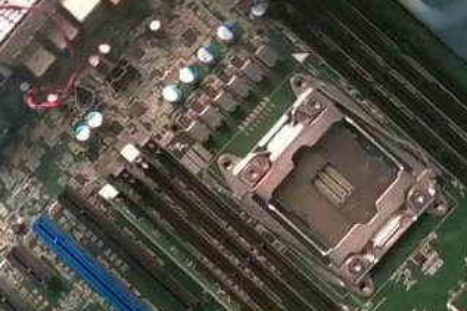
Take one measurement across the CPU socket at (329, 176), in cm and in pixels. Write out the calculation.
True size ≈ 8.5 cm
Endpoints: (274, 126), (398, 239)
Size in the image = √((398 - 274)² + (239 - 126)²) = 168 px
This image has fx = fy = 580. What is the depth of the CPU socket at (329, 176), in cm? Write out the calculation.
Distance from the camera = focal length × true size / size in the image = 580 × 8.5 / 168 = 29.3 cm
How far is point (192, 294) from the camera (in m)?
0.304
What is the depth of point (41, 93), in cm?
30.9
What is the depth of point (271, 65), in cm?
29.6
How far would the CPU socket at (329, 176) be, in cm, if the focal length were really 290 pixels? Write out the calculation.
Distance from the camera = focal length × true size / size in the image = 290 × 8.5 / 168 = 14.7 cm
